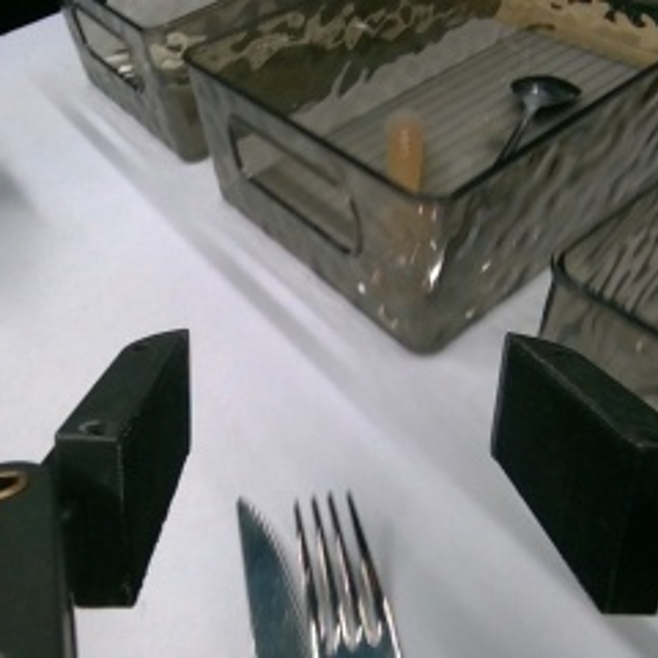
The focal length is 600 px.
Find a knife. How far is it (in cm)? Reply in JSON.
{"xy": [275, 610], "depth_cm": 17.8}
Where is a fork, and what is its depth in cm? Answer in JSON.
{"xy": [346, 607], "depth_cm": 17.6}
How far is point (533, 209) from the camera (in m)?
0.212
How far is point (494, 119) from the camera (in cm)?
32.7
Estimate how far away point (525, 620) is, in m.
0.168
